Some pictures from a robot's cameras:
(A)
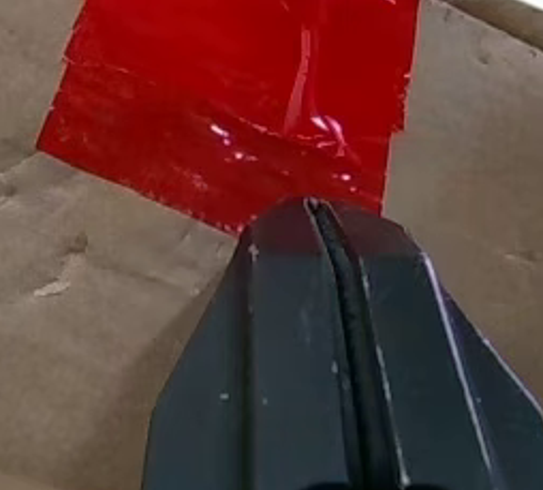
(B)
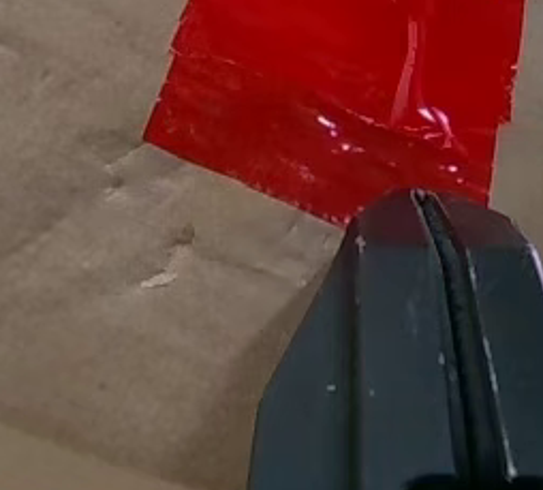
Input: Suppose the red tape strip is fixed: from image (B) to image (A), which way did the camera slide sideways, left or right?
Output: Right.
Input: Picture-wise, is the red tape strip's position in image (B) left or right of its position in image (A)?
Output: Right.
